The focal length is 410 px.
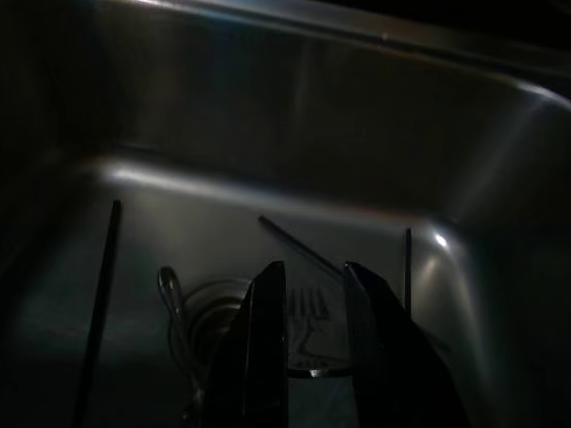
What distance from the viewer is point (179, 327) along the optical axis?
0.342m

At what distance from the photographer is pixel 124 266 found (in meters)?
0.370

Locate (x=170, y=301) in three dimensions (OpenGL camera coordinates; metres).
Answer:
(-0.101, -0.076, -0.356)

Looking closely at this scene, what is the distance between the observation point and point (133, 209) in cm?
41.0

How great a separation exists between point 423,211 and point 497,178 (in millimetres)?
81

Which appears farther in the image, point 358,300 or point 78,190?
point 78,190

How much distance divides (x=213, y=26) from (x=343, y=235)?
0.759ft

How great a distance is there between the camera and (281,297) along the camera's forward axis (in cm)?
8.6

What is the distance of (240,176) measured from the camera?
439 mm

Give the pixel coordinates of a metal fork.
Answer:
(304, 315)

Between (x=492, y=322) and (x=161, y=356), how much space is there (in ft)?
0.920

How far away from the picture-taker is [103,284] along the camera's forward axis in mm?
356

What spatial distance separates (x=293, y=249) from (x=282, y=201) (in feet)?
0.193

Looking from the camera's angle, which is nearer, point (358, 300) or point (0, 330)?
point (358, 300)

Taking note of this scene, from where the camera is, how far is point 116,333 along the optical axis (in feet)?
1.085

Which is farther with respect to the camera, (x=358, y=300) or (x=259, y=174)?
(x=259, y=174)

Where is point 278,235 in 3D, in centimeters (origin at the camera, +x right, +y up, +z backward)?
(-0.8, -2.1, -41.8)

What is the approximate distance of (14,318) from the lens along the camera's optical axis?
12.80 inches

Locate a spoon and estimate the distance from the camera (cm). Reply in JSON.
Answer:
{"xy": [170, 285], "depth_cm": 36.6}
